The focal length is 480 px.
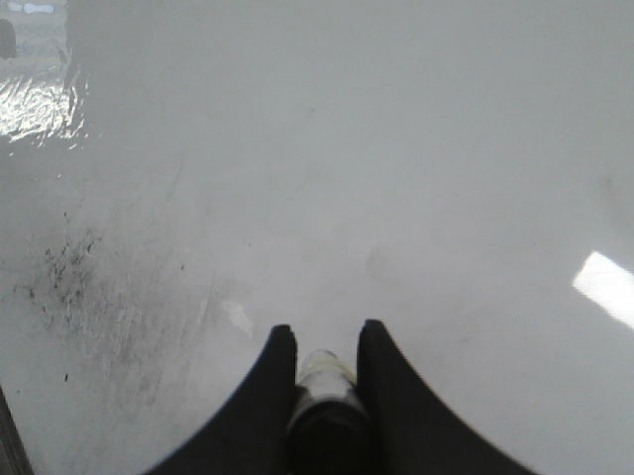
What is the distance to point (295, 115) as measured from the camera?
0.312 meters

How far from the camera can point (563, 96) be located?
26.4cm

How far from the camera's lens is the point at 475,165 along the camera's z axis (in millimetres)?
261

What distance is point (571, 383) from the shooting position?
20.5cm

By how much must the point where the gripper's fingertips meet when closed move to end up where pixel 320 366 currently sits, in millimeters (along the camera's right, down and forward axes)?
(-1, 19, 61)

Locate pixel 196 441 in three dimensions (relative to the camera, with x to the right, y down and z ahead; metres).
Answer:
(-0.018, 0.030, 0.069)

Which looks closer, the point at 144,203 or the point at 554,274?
the point at 554,274

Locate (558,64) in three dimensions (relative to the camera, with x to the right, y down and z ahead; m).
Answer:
(0.132, -0.090, 0.272)

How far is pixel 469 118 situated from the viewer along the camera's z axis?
274 mm

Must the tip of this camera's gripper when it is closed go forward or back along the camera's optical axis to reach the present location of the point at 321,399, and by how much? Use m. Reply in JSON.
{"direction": "back", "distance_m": 0.030}

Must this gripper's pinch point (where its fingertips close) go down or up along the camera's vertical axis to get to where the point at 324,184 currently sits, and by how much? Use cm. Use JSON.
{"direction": "up", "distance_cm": 5.7}

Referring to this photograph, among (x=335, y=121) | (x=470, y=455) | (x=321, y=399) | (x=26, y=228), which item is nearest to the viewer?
(x=470, y=455)

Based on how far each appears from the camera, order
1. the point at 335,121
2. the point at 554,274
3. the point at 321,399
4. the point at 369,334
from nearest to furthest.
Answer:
1. the point at 321,399
2. the point at 369,334
3. the point at 554,274
4. the point at 335,121

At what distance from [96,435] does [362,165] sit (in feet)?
0.660

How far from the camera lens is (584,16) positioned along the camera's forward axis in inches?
11.04

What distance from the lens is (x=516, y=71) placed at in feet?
0.912

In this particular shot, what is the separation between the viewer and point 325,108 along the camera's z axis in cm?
30.7

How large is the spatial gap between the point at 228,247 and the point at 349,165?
8.5 centimetres

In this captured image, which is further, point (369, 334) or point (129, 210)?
point (129, 210)

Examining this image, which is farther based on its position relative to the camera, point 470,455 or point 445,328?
point 445,328

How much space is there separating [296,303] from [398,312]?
2.11 inches

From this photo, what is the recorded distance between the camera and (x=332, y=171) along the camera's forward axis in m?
0.285

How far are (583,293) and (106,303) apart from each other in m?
0.253

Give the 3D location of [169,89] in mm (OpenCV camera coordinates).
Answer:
(-110, -101, 356)

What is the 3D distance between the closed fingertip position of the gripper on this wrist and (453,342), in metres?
0.125

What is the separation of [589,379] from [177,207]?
0.238 meters
